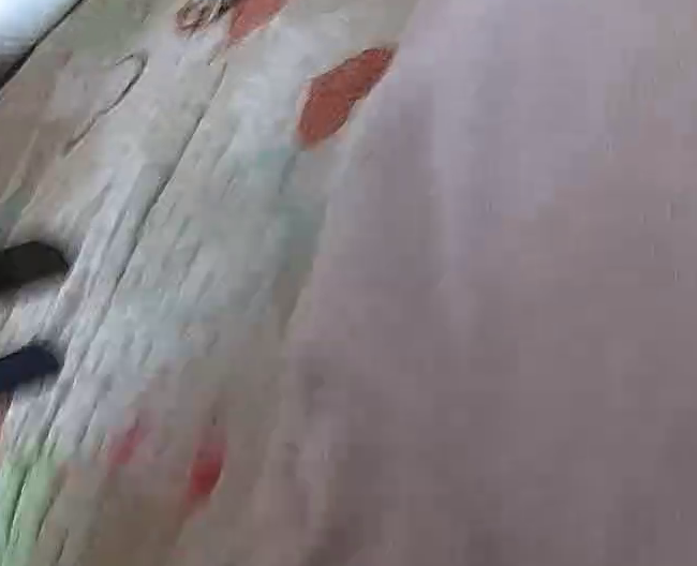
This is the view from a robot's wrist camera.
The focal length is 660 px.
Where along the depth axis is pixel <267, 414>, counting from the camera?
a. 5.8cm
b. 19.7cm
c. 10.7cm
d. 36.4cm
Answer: b
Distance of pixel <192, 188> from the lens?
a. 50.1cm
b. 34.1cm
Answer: b
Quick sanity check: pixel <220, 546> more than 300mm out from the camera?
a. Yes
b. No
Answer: b
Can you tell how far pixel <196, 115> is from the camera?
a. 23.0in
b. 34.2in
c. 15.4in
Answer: c
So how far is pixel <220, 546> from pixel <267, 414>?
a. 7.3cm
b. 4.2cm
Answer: b
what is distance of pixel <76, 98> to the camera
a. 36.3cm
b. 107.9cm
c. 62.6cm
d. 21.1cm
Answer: c
